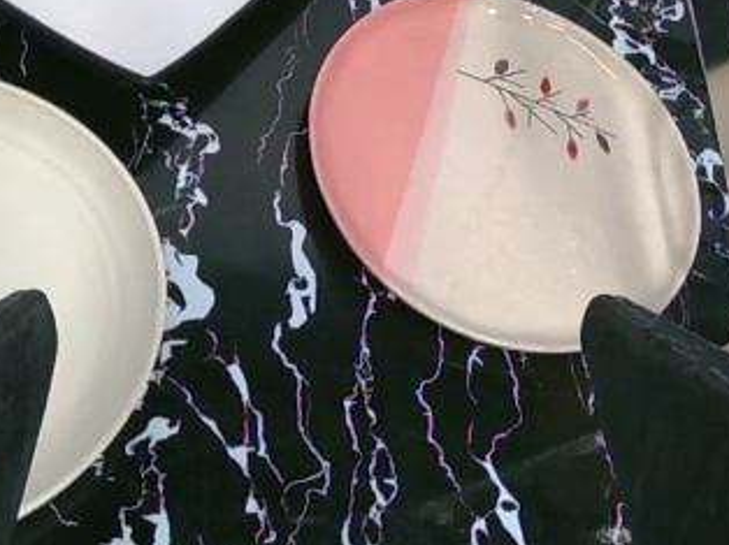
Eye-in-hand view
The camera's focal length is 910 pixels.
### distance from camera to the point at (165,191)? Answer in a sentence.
The distance from the camera to the point at (165,191) is 40.7 cm.

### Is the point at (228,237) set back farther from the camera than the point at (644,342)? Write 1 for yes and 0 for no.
1

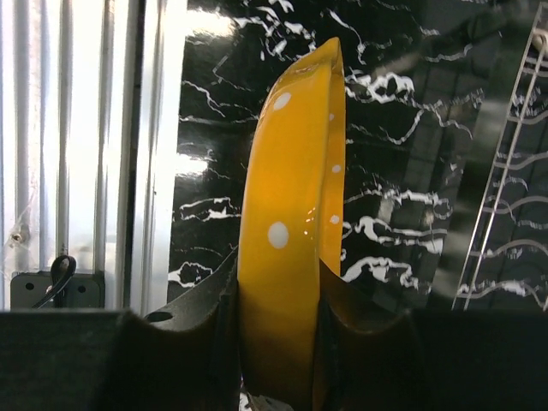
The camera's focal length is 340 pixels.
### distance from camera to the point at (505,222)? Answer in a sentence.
The distance from the camera to the point at (505,222) is 34.0 cm.

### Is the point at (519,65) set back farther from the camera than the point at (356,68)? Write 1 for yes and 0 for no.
0

